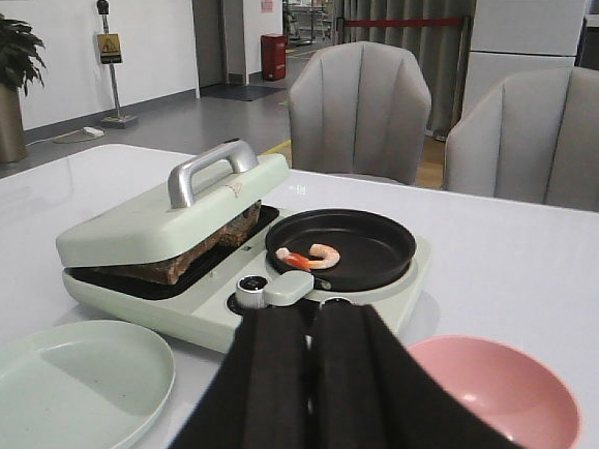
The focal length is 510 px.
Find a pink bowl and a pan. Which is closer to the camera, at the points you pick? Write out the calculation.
Pink bowl: pixel (493, 379), depth ≈ 41.8 cm
Pan: pixel (375, 244), depth ≈ 59.5 cm
Compare the depths: 41.8 < 59.5
Closer: pink bowl
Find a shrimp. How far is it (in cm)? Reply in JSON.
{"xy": [328, 255], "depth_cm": 55.3}
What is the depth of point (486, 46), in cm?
298.6
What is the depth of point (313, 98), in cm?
177.6
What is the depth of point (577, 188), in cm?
119.9
